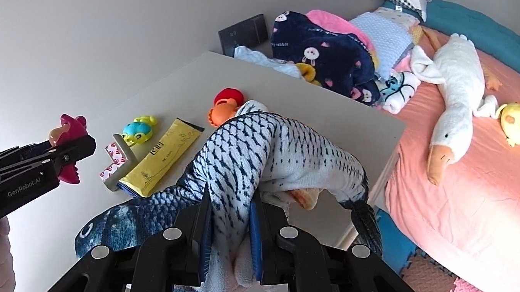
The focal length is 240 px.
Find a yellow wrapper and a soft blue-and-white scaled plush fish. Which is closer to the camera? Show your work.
Yellow wrapper: at (142, 178), depth ≈ 28.0 cm
Soft blue-and-white scaled plush fish: at (273, 152), depth ≈ 12.0 cm
Comparison: 12.0 < 28.0
Answer: soft blue-and-white scaled plush fish
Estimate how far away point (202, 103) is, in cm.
41.6
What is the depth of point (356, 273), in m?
0.055
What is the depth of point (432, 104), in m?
0.621
